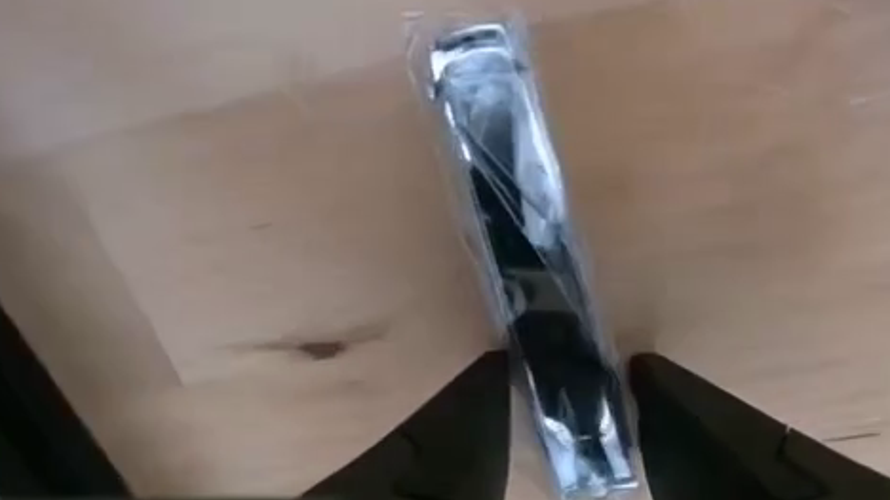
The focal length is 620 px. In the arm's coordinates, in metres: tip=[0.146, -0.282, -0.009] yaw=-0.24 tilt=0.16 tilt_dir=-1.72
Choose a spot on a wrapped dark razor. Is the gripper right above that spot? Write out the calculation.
Wrapped dark razor: pixel (525, 291)
Where the gripper would land: (577, 384)
Offset right in the image ≈ -0.009 m
Offset up in the image ≈ 0.021 m
Image right, in the arm's axes = (cos(yaw), sin(yaw)) = (cos(-0.24), sin(-0.24)) = (0.971, -0.238)
Image up, in the arm's axes = (-sin(yaw), cos(yaw)) = (0.238, 0.971)
Move = offset right × image right + offset up × image up = -0.009 × (0.971, -0.238) + 0.021 × (0.238, 0.971) = (-0.004, 0.023) m
Goal = tip + move = (0.146, -0.282) + (-0.004, 0.023) = (0.142, -0.259) m
Distance to move = √((-0.004)² + 0.023²) = 0.023 m
Lined up (within 0.02 m)? 0.023 ≥ 0.02, so no
